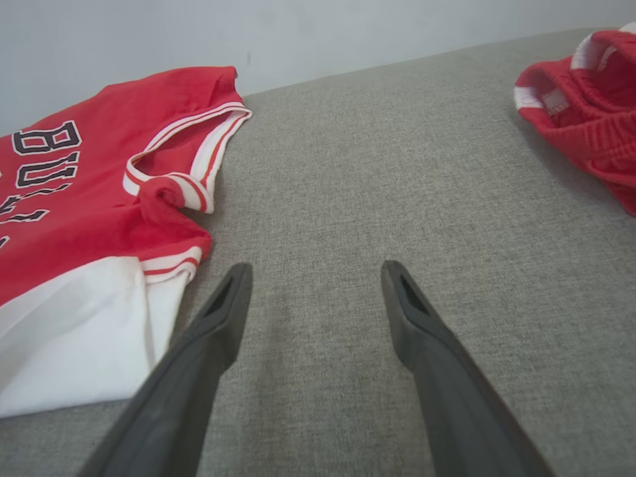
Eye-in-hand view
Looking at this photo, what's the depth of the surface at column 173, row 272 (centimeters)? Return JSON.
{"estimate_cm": 14.7}

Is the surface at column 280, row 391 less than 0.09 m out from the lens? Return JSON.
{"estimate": false}

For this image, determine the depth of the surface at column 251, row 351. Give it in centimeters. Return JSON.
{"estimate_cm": 12.6}

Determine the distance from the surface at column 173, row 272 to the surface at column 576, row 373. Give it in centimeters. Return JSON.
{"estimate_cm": 16.0}

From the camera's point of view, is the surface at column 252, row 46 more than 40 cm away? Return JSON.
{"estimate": true}

